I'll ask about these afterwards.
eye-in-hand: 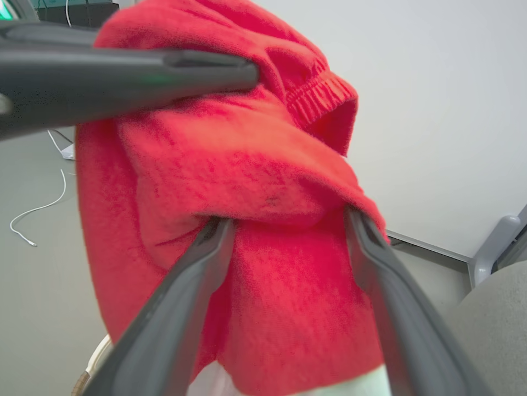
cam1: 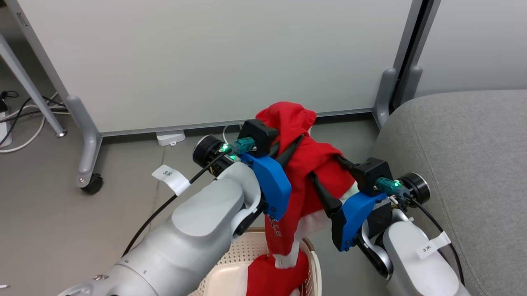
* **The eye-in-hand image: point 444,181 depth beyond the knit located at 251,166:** 49.7 centimeters
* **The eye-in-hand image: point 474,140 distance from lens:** 50.6 centimeters
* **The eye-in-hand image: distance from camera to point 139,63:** 7.5 centimeters
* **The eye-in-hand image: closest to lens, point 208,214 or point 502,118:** Point 208,214
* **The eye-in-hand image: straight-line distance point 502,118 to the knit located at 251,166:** 61.4 centimeters
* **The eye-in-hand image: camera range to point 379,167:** 64.3 centimeters
